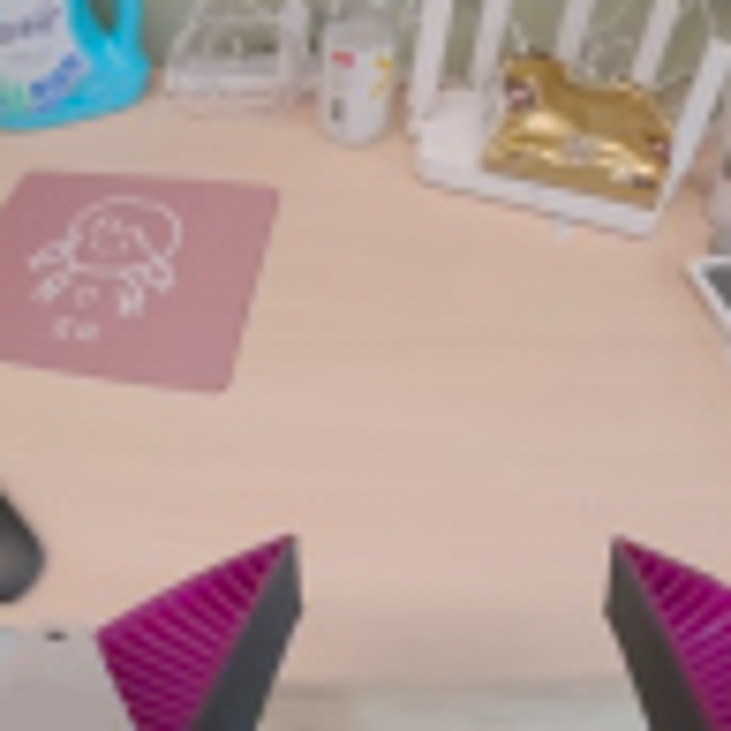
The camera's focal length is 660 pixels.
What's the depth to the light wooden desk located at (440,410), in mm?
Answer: About 435 mm
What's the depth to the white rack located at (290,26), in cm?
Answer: About 56.5 cm
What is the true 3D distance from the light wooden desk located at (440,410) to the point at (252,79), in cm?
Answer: About 40.1 cm
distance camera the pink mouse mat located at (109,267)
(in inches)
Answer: About 19.3 in
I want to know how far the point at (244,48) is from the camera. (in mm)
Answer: About 645 mm
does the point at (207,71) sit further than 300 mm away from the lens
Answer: Yes
